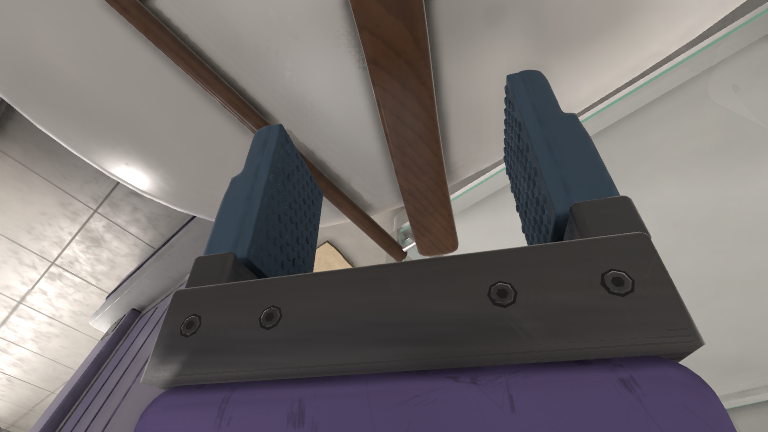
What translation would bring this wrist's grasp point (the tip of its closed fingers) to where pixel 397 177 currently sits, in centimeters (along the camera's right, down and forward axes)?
(0.3, 0.2, 9.2)

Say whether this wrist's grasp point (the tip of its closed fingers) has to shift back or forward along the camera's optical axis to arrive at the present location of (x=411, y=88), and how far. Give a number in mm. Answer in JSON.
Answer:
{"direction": "forward", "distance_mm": 56}

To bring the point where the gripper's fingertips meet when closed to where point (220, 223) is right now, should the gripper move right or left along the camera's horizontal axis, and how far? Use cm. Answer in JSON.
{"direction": "left", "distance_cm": 5.0}

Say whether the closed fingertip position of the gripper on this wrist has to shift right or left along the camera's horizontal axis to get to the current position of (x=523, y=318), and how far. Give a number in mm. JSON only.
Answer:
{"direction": "right", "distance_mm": 17}

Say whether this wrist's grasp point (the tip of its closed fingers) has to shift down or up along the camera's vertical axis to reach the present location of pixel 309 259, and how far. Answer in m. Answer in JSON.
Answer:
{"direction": "down", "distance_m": 0.041}

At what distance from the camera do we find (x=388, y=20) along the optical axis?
0.546 feet

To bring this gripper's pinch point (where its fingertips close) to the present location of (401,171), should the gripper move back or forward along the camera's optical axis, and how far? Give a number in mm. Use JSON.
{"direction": "forward", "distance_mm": 87}

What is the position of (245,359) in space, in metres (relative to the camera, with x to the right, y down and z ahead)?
(-0.025, 0.026, 0.066)

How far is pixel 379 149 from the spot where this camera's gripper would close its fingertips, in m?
0.097

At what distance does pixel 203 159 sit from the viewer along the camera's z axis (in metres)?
0.237

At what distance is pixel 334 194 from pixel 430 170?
2.49 inches

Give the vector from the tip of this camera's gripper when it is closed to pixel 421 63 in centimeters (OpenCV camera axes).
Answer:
(1.3, -4.9, 4.9)

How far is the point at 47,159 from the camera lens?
807 mm

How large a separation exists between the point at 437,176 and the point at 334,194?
0.066 metres

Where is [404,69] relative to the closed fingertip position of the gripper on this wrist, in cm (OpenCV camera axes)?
(0.5, -4.7, 5.1)

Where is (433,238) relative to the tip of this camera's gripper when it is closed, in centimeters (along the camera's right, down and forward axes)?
(2.8, 4.1, 11.7)

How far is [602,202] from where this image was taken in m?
0.072

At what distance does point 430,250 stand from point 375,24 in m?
0.146

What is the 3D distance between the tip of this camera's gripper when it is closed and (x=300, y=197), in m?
0.040

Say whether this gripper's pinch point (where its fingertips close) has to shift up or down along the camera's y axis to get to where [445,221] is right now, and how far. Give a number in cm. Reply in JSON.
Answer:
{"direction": "down", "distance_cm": 2.9}
